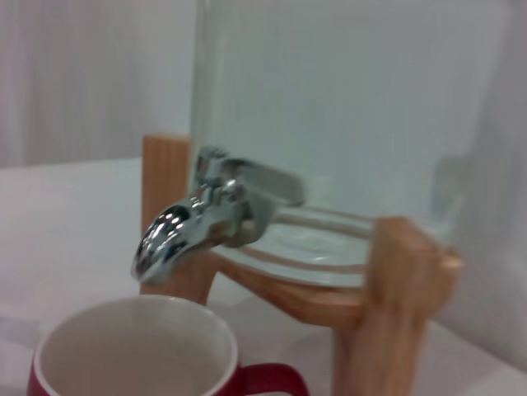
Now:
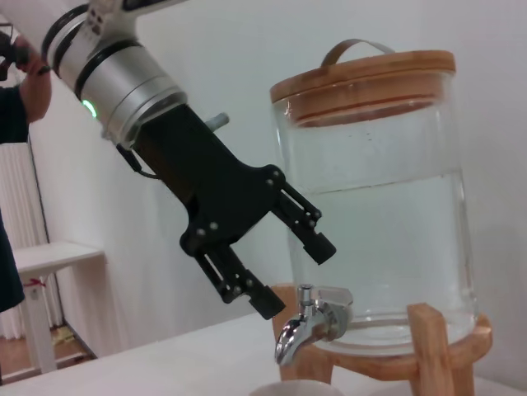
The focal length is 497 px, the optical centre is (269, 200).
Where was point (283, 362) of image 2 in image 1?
[149, 275]
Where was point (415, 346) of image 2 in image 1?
[368, 281]
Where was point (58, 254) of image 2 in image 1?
out of view
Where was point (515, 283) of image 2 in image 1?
[473, 197]
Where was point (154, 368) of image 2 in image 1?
out of view
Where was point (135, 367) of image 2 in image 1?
out of view
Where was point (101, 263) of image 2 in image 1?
out of view
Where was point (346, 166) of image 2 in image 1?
out of view
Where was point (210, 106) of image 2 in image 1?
out of view
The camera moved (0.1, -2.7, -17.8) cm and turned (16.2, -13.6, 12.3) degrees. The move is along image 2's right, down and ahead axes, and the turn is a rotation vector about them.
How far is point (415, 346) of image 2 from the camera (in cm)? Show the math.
Match in image 1: (368, 281)
Lens distortion: small
With the camera's turn undone = (368, 281) rotated by (-16.2, 13.6, -12.3) degrees = (550, 408)
Parallax in x = 550 − 415 = 135 px
Pixels from centre = 550 − 269 = 281 px
Depth = (focal length × move right − pixels from centre × move ahead) ÷ parallax = (497 × 0.1 − 281 × (-17.8)) ÷ 135 = (49.7 − (-5001.8)) ÷ 135 = 5051.5 ÷ 135 = 37.4 cm
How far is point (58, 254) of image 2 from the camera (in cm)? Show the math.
Match in image 1: out of view, so can't triangulate
Depth by eye ≈ 219.9 cm
